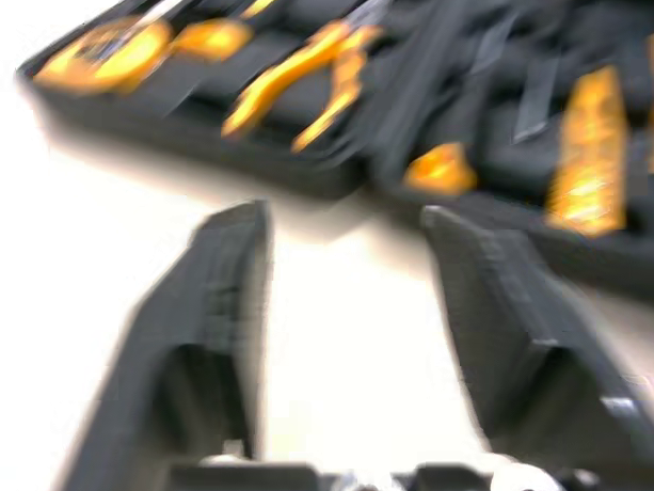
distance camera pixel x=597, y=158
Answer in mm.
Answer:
168 millimetres
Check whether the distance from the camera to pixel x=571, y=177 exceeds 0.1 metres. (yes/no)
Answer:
yes
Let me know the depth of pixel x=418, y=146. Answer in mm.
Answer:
180 millimetres
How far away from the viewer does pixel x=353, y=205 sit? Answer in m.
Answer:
0.191 metres
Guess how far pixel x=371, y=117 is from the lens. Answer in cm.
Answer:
18.7 centimetres
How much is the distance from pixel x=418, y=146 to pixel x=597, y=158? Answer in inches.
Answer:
2.8 inches
